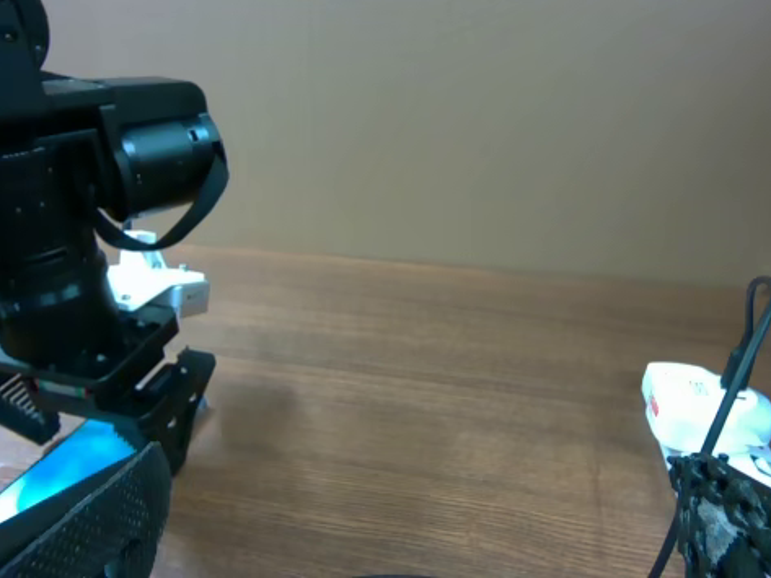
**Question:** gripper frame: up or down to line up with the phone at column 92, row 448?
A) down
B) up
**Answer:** A

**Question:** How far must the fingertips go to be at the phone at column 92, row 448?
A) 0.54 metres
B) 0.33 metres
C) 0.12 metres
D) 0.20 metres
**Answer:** B

